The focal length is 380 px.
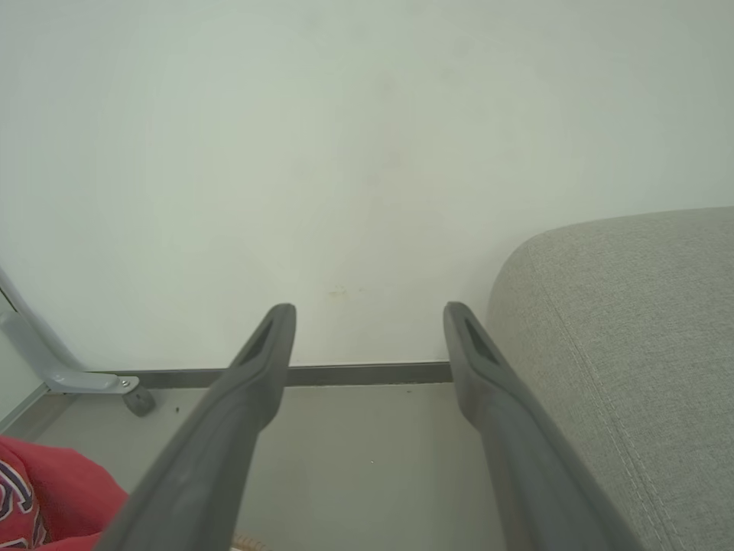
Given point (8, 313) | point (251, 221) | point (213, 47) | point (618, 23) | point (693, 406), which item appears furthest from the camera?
point (8, 313)

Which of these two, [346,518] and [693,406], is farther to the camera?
[346,518]

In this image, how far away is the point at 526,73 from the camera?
16.98 inches

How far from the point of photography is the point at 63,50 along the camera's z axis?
50.2cm

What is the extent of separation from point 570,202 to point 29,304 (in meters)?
0.986

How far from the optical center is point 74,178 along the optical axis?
1.949 ft

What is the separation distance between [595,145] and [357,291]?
1.264ft

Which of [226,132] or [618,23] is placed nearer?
[618,23]

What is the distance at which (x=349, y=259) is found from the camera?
588mm

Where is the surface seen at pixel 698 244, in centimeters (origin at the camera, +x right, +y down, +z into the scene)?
(30.1, -2.9, 32.0)

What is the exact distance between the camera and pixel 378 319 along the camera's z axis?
0.638 meters

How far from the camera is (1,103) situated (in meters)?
0.551

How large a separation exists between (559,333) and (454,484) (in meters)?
0.337

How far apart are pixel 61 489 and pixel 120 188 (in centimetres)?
44.1

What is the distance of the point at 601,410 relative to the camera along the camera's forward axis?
23.1 cm

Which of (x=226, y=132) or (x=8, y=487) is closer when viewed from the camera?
(x=8, y=487)

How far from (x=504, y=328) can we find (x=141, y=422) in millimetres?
717

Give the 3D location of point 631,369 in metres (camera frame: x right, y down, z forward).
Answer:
(0.178, 0.063, 0.236)

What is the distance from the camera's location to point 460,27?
1.381 ft

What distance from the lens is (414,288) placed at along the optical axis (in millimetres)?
597

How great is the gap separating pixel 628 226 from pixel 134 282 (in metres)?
0.752

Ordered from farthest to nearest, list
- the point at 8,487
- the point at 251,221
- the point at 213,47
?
the point at 251,221 > the point at 213,47 > the point at 8,487

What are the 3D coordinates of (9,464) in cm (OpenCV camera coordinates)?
(-27.2, 14.3, 27.2)
